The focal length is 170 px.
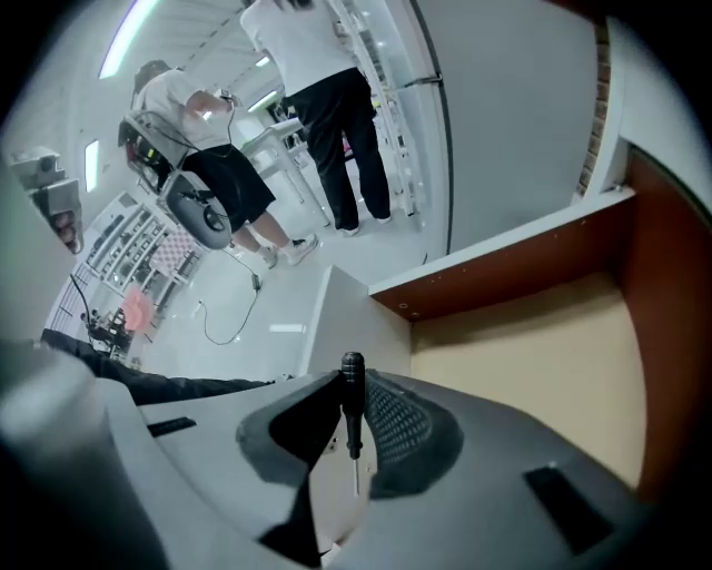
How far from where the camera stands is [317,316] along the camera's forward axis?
0.147 m

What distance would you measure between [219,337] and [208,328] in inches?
10.26

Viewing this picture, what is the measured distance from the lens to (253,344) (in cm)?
90.1

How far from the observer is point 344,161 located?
774 mm

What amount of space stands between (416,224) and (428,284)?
2.974 feet

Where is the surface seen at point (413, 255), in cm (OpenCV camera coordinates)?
(29.4, -17.5, 82.6)

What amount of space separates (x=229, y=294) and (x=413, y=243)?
1.501 metres

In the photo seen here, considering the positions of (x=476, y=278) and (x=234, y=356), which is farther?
(x=234, y=356)

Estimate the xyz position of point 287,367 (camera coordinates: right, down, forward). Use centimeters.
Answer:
(-33.6, 38.6, 75.6)

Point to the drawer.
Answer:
(534, 356)

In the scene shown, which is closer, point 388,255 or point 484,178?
point 484,178

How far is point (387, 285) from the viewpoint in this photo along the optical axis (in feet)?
0.571

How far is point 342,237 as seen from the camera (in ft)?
3.630

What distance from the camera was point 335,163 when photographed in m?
0.748

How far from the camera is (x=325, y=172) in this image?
2.559 ft

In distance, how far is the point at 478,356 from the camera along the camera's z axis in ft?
0.520

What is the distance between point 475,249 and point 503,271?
3.6 cm

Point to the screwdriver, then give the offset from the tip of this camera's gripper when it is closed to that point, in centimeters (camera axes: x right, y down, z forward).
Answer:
(353, 413), offset (0.5, 3.0, -0.8)

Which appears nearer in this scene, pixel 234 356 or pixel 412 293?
pixel 412 293
